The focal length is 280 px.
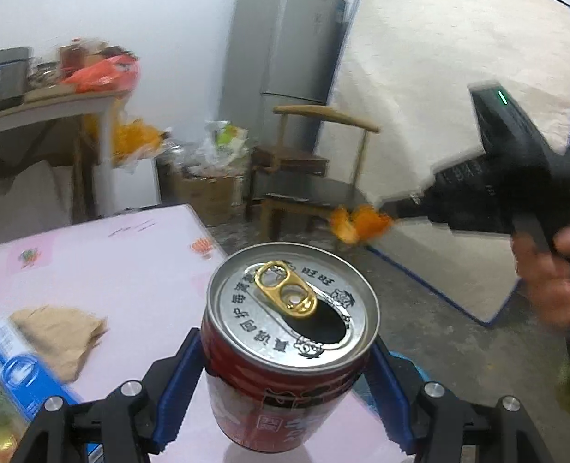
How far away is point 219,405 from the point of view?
0.10m

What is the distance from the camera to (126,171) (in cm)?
141.1

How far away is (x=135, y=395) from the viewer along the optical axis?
64 millimetres

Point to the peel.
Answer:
(357, 226)

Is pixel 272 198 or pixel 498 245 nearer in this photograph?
pixel 272 198

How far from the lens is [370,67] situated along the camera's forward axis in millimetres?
1464

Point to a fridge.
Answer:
(278, 55)

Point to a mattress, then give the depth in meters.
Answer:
(439, 91), 1.188 meters

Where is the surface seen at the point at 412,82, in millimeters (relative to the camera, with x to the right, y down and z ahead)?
(693, -838, 1291)

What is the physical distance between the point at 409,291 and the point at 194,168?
4.185 ft

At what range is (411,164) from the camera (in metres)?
1.38

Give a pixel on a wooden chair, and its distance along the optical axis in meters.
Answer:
(309,180), 1.136 meters

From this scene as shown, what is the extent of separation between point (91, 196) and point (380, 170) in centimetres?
160.6

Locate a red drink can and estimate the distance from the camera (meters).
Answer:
[285, 359], 0.077 meters

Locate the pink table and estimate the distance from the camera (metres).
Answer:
(130,267), 0.343 metres

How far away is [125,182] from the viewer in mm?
1408

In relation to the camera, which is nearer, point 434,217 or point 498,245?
point 434,217

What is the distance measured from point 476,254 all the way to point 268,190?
100.8cm

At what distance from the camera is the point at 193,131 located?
205.2 cm

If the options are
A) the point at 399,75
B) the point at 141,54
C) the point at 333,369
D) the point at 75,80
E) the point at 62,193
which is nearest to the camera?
the point at 333,369

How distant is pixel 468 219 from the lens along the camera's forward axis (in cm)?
19.2

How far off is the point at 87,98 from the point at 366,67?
1.52 metres

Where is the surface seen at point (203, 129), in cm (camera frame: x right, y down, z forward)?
(-63.8, -82.1, 209.2)
